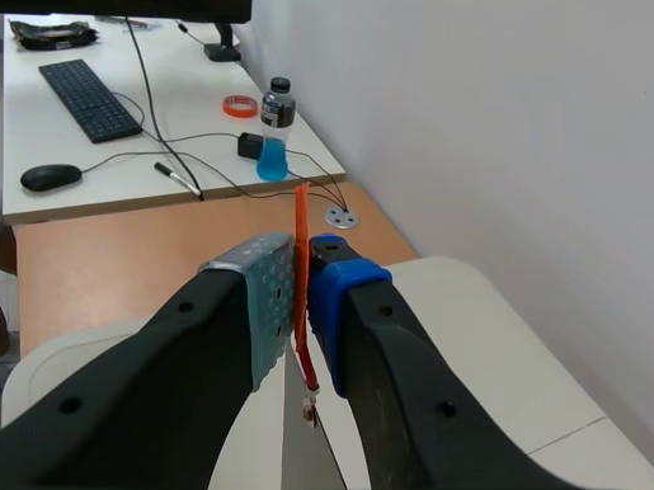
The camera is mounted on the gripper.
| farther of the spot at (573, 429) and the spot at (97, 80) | spot at (97, 80) |
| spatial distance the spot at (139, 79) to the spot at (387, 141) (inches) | 29.2 |
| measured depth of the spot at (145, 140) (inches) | 44.5 |
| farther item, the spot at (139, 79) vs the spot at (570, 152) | spot at (139, 79) |
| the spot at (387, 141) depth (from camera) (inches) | 40.1 |
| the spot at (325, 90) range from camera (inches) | 47.6 |
